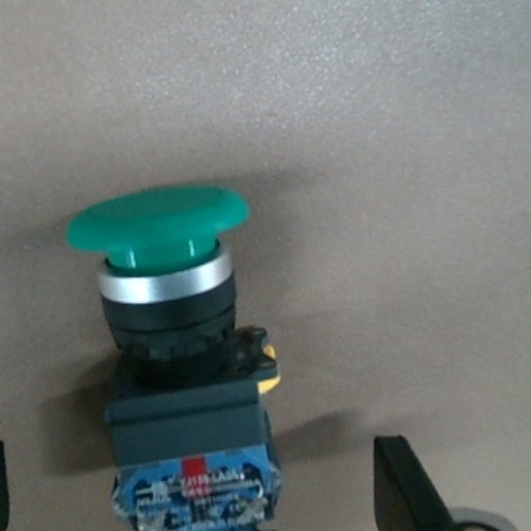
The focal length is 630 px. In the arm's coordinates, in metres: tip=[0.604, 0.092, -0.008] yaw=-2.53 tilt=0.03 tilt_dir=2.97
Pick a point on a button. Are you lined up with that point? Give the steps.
Button: pixel (181, 367)
Going straight down, the gripper lands at: (190, 449)
Offset right in the picture ≈ -0.001 m
Offset up in the picture ≈ 0.034 m
Picture right, in the arm's axes = (cos(yaw), sin(yaw)) = (cos(-2.53), sin(-2.53)) = (-0.819, -0.574)
Picture up, in the arm's axes = (-sin(yaw), cos(yaw)) = (0.574, -0.819)
Move = offset right * picture right + offset up * picture up = -0.001 * (-0.819, -0.574) + 0.034 * (0.574, -0.819) = (0.020, -0.027) m
Target = tip + move = (0.604, 0.092) + (0.020, -0.027) = (0.624, 0.065) m
Length of the move = sqrt(0.020^2 + (-0.027)^2) = 0.034 m
Lined up (within 0.02 m)? 0.034 >= 0.02, so no
